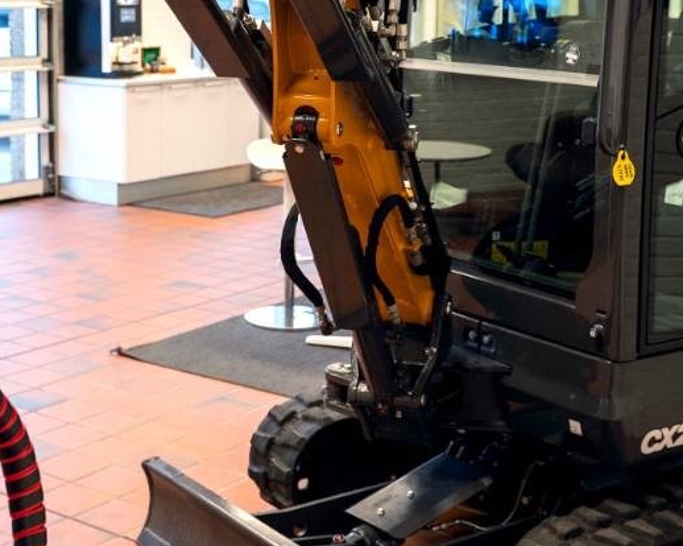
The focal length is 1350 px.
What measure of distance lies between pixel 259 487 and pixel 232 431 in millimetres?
933

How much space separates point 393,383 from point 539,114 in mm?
828

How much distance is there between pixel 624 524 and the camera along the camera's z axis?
3.51 meters

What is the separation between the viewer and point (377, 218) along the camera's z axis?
347cm

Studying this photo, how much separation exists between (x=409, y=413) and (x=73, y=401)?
2217mm

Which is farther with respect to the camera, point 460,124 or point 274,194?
point 274,194

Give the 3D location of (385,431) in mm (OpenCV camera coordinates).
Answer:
(123, 444, 3851)

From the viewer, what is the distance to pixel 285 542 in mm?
3514

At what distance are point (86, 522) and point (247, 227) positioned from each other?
203 inches

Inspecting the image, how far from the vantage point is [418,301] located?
12.0ft

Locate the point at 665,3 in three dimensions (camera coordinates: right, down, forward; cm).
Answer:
(79, -66, 332)

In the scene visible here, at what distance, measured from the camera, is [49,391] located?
18.3 feet

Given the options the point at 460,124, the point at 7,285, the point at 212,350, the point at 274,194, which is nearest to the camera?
the point at 460,124

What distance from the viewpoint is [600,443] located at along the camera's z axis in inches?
137

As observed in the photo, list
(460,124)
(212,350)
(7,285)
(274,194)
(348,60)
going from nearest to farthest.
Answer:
(348,60) → (460,124) → (212,350) → (7,285) → (274,194)

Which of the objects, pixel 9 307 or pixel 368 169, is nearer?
pixel 368 169

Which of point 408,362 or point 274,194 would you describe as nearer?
point 408,362

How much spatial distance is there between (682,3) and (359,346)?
3.92 ft

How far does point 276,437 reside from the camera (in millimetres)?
4175

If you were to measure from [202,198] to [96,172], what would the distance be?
85cm

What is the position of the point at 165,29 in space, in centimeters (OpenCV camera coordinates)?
(-147, -203, 1114)

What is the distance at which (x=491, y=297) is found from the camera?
3.78 m

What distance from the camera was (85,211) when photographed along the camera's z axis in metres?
9.86
